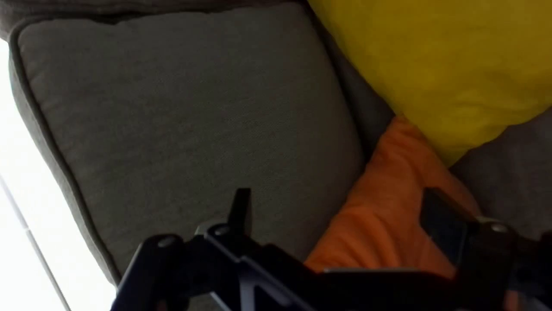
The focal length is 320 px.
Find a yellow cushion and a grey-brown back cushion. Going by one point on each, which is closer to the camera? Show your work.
Yellow cushion: pixel (452, 65), depth: about 44.9 cm
Grey-brown back cushion: pixel (194, 108), depth: about 40.7 cm
Depths: 40.7 < 44.9
Closer: grey-brown back cushion
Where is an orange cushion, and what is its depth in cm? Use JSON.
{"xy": [375, 216], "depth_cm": 41.0}
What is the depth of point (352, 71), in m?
0.600
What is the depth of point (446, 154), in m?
0.533
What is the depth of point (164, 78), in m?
0.397
